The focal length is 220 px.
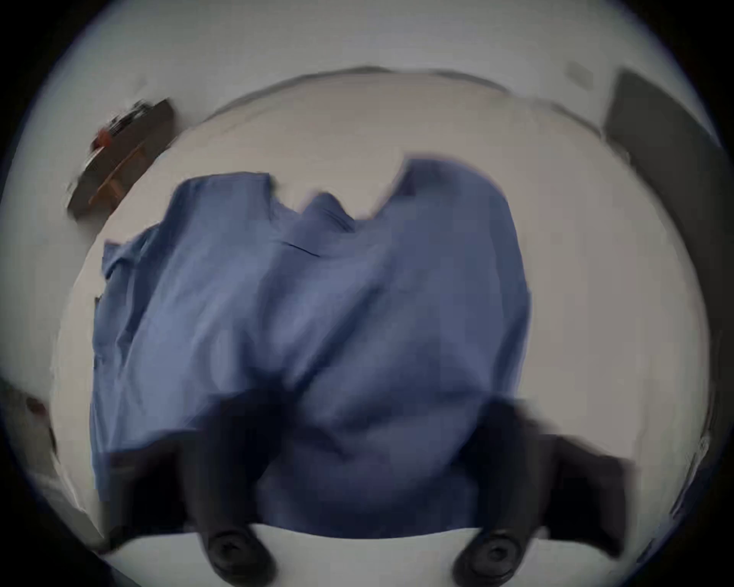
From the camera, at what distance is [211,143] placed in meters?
0.25

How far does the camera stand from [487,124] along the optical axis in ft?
0.61

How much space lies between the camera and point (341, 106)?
0.724 ft

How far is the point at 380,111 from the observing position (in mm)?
205

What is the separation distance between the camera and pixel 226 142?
0.776ft

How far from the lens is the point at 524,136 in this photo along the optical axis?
0.572ft

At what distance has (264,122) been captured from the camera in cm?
23.8

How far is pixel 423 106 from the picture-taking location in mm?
204

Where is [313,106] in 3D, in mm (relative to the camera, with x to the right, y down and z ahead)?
(-80, -276, 234)

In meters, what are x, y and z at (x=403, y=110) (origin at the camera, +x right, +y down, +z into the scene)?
(0.044, -0.225, 0.202)

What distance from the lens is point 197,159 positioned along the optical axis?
0.24 meters
